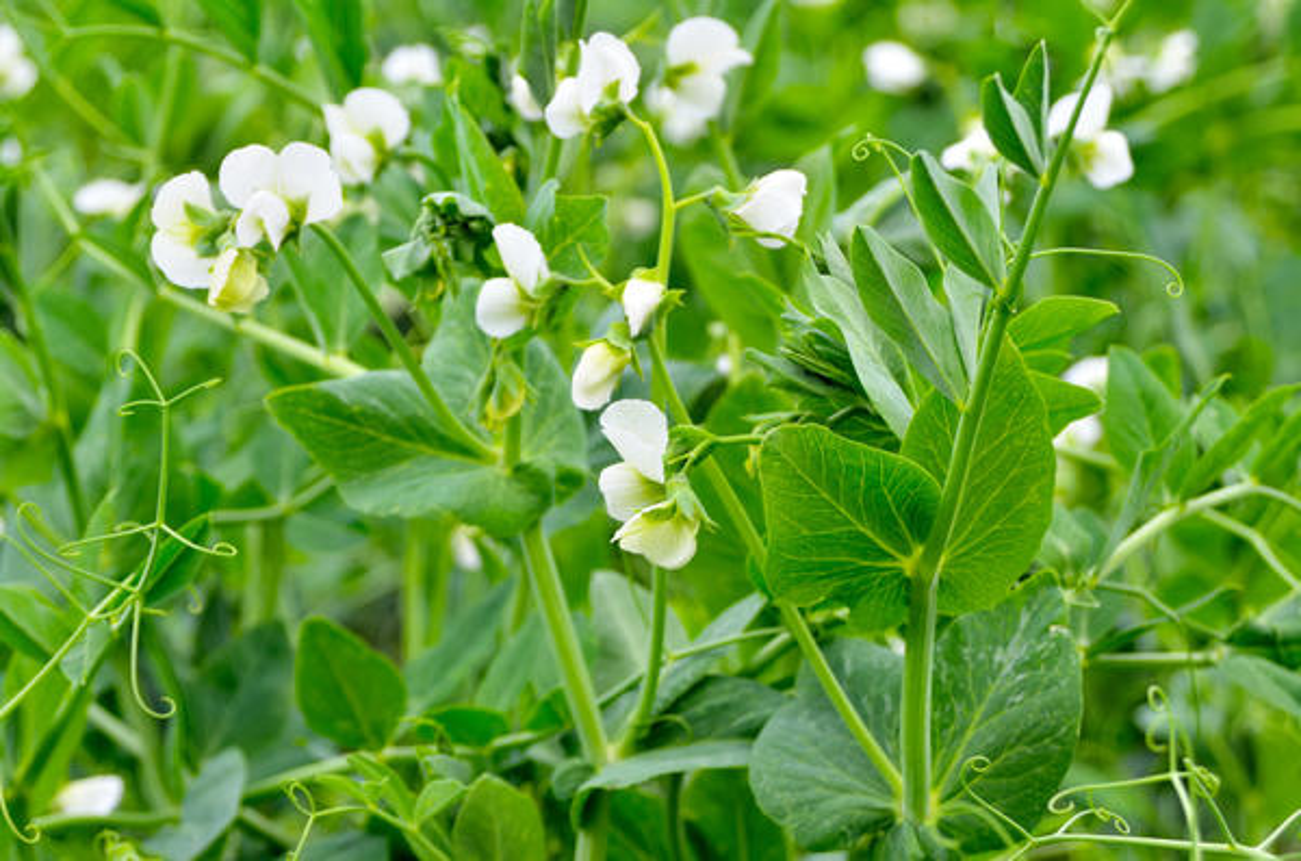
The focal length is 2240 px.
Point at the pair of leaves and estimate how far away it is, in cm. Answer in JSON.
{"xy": [972, 725], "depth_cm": 65.2}
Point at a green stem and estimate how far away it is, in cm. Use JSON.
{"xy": [959, 480], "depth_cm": 59.3}
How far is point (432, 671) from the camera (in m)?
0.815
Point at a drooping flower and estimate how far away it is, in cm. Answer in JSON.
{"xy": [694, 76], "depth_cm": 75.2}
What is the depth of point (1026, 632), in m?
0.651
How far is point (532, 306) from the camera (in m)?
0.637
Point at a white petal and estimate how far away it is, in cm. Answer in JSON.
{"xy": [638, 434], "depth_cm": 60.6}
